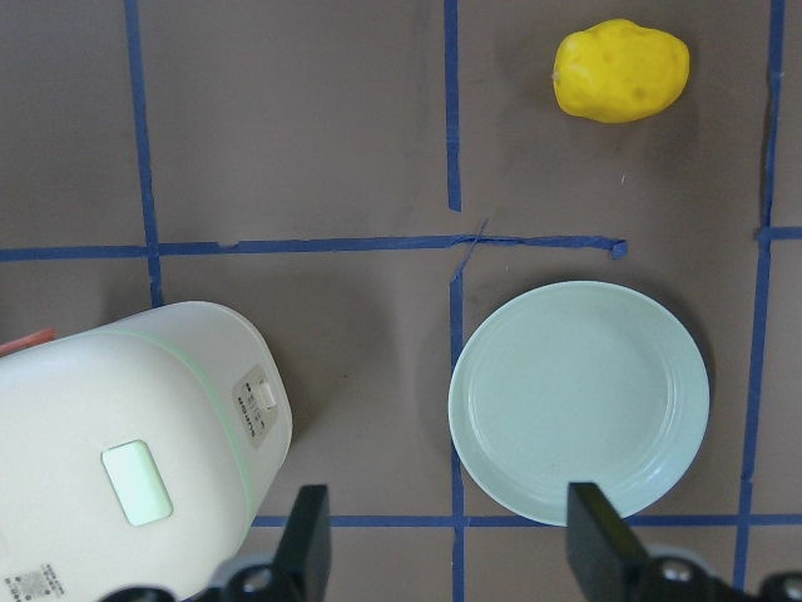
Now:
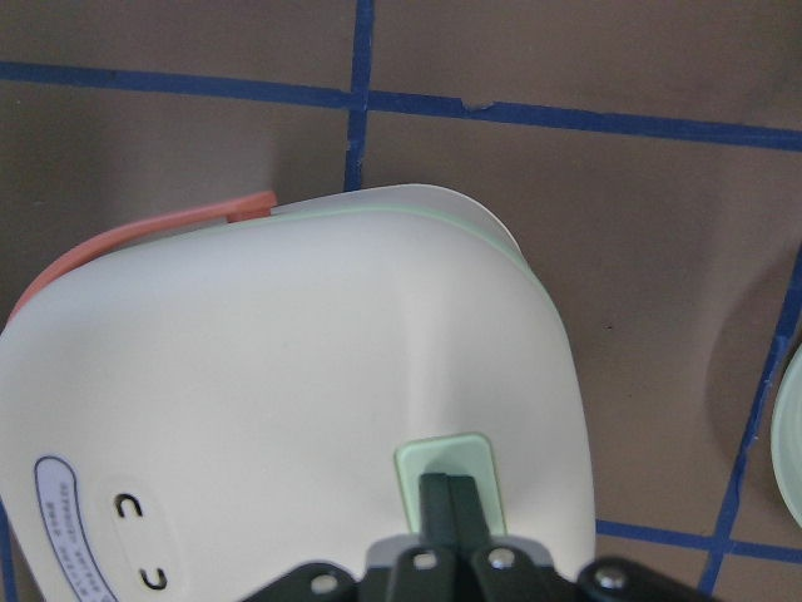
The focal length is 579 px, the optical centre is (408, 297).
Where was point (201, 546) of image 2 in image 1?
[13, 528]
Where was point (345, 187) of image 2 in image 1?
[153, 307]
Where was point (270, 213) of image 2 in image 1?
[52, 339]
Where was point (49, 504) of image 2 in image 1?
out of view
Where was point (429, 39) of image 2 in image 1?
[190, 208]
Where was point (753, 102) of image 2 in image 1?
[396, 222]
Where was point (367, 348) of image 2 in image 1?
[79, 406]
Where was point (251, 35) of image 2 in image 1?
[77, 218]
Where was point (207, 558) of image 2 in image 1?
[17, 535]
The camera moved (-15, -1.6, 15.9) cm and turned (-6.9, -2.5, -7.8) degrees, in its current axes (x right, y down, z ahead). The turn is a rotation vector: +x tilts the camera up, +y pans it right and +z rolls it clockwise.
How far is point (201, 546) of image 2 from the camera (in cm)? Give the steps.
In image 1: (13, 528)
Lens distortion: small
With the camera's turn undone = (13, 528) rotated by (6.9, 2.5, 7.8) degrees = (40, 396)
Shift in x = 40 - 201 = -161 px
Pixels from centre = 40 - 408 = -368 px
Depth = (focal length × move right - pixels from centre × move ahead) / shift = (579 × (-15) - (-368) × 15.9) / (-161) = (-8685 - (-5851.2)) / (-161) = -2833.8 / (-161) = 17.6 cm
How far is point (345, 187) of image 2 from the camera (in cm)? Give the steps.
In image 1: (153, 307)
Lens distortion: small
With the camera's turn undone = (153, 307) rotated by (6.9, 2.5, 7.8) degrees = (186, 205)
Shift in x = 186 - 345 = -159 px
Pixels from centre = 186 - 408 = -222 px
Depth = (focal length × move right - pixels from centre × move ahead) / shift = (579 × (-15) - (-222) × 15.9) / (-159) = (-8685 - (-3529.8)) / (-159) = -5155.2 / (-159) = 32.4 cm
